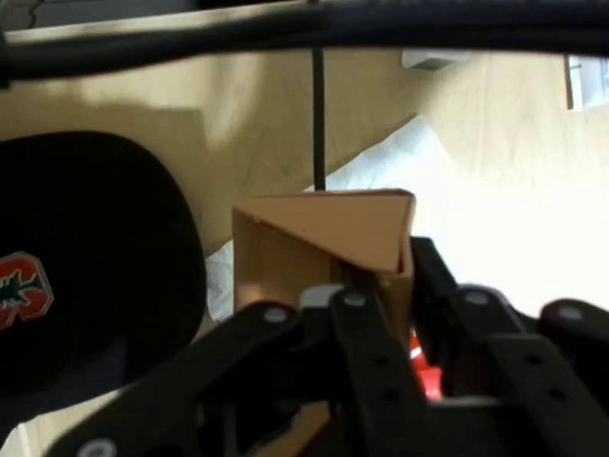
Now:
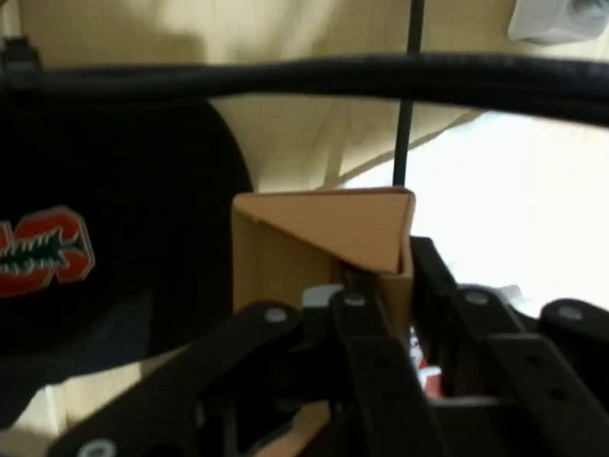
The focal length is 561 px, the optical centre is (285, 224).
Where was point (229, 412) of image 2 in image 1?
on the gripper
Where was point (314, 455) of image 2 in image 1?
on the gripper
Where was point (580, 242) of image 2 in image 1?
[495, 240]
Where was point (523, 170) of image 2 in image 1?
[434, 181]
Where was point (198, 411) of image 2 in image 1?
on the gripper
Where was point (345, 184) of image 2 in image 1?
hidden
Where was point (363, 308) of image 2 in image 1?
on the gripper
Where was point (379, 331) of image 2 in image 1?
on the gripper
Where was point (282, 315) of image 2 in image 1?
on the gripper
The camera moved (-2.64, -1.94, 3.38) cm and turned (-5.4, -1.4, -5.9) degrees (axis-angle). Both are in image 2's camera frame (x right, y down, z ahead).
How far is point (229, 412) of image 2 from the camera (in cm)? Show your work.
In image 1: it moves with the camera, so can't triangulate
Depth by eye ≈ 10.6 cm
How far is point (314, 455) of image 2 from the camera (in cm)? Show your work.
In image 1: it moves with the camera, so can't triangulate
Depth by eye ≈ 8.6 cm
